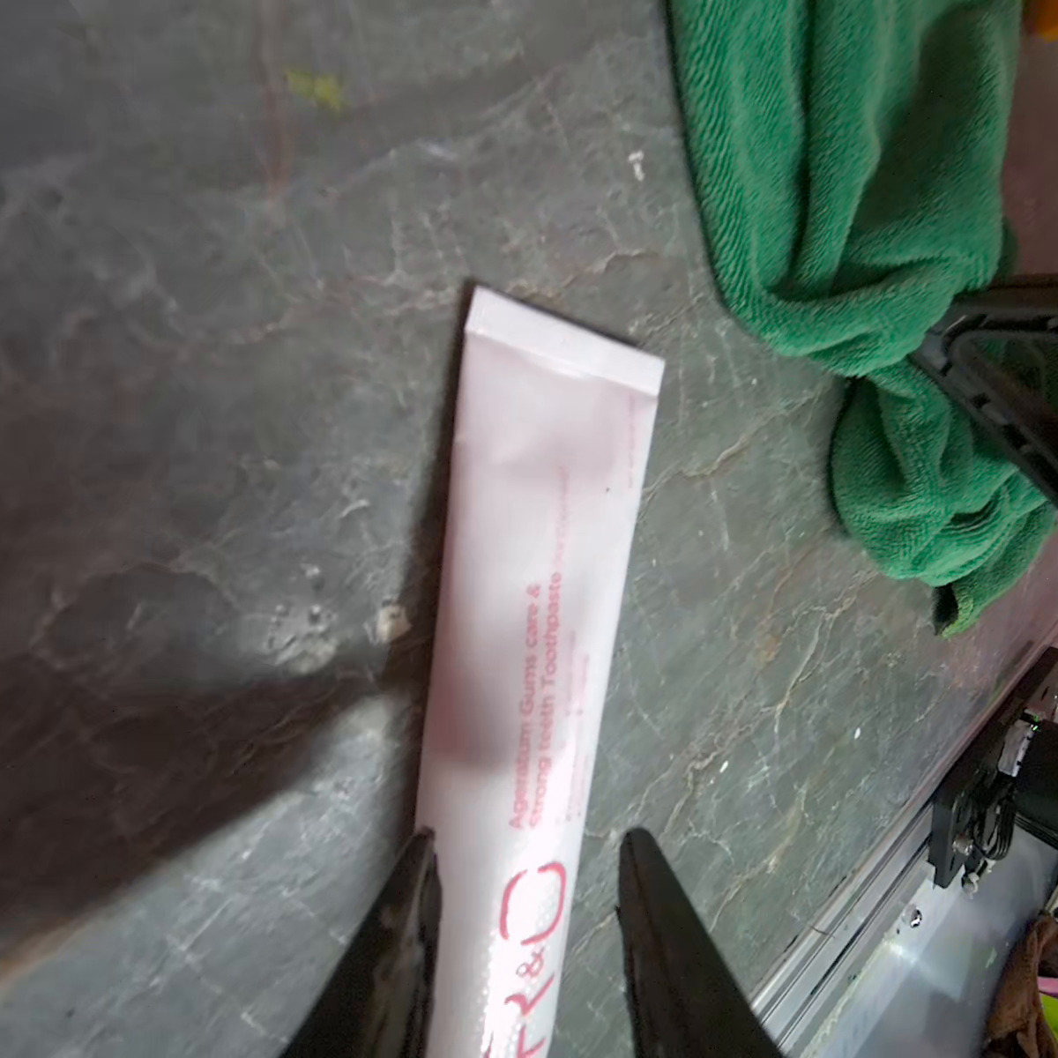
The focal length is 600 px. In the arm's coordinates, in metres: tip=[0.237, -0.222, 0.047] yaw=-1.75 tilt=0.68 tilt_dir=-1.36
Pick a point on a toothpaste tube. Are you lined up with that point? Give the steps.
Toothpaste tube: at (556, 387)
Spot straight below the gripper: (441, 767)
Offset right in the picture ≈ 0.030 m
Offset up in the picture ≈ 0.068 m
Picture right, in the arm's axes = (cos(yaw), sin(yaw)) = (cos(-1.75), sin(-1.75)) = (-0.178, -0.984)
Picture up, in the arm's axes = (-sin(yaw), cos(yaw)) = (0.984, -0.178)
Move = offset right × picture right + offset up × picture up = 0.030 × (-0.178, -0.984) + 0.068 × (0.984, -0.178) = (0.062, -0.042) m
Goal = tip + move = (0.237, -0.222) + (0.062, -0.042) = (0.299, -0.264) m
Distance to move = √(0.062² + (-0.042)²) = 0.075 m
Lined up (within 0.02 m)? 0.075 ≥ 0.02, so no
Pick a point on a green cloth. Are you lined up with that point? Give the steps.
Green cloth: at (845, 100)
Spot straight below the gripper: (441, 767)
Offset right in the picture ≈ 0.108 m
Offset up in the picture ≈ 0.130 m
Picture right, in the arm's axes = (cos(yaw), sin(yaw)) = (cos(-1.75), sin(-1.75)) = (-0.178, -0.984)
Picture up, in the arm's axes = (-sin(yaw), cos(yaw)) = (0.984, -0.178)
Move = offset right × picture right + offset up × picture up = 0.108 × (-0.178, -0.984) + 0.130 × (0.984, -0.178) = (0.109, -0.129) m
Goal = tip + move = (0.237, -0.222) + (0.109, -0.129) = (0.346, -0.351) m
Distance to move = √(0.109² + (-0.129)²) = 0.169 m
Lined up (within 0.02 m)? 0.169 ≥ 0.02, so no
